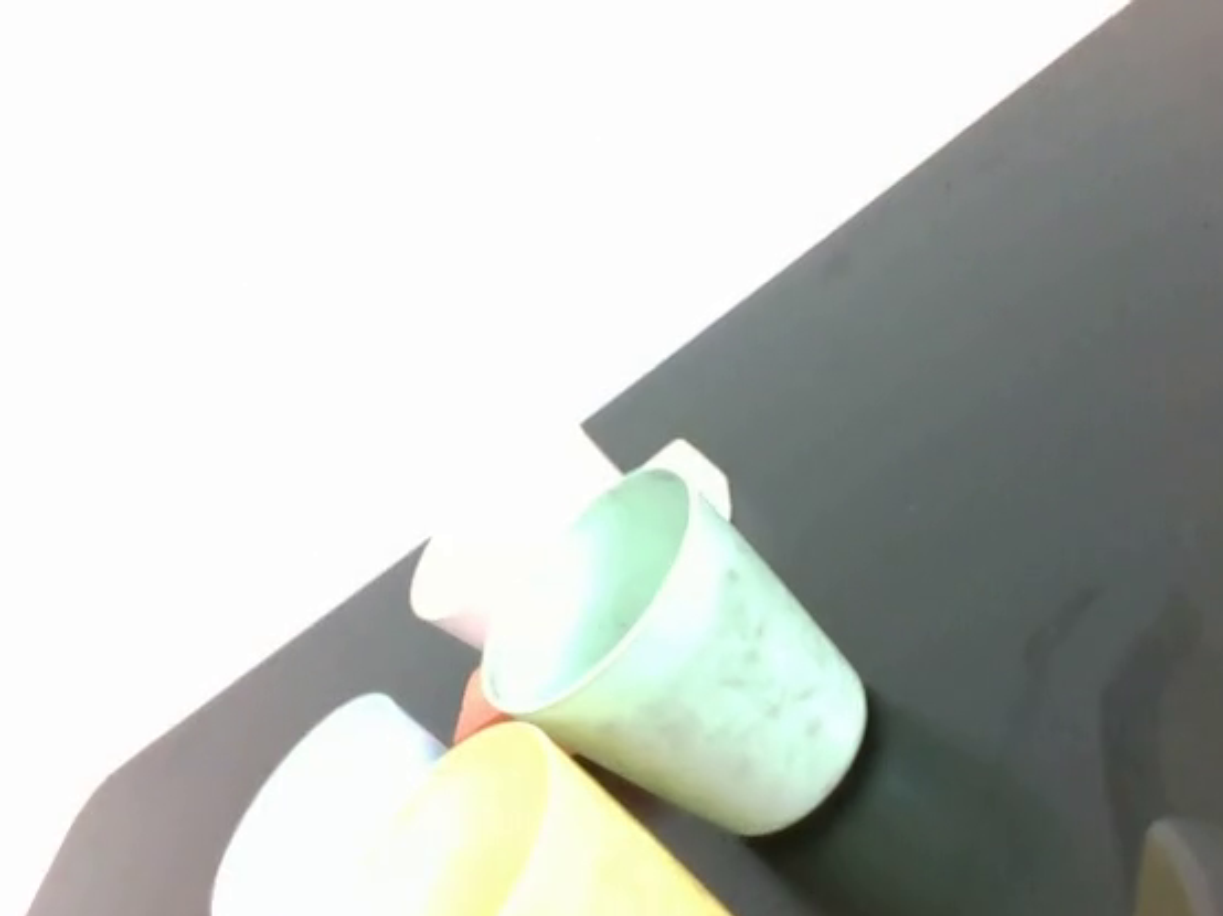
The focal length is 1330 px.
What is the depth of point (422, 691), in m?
0.59
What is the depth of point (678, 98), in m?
0.57
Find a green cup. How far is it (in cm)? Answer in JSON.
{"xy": [687, 654], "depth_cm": 32.2}
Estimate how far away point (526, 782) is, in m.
0.31
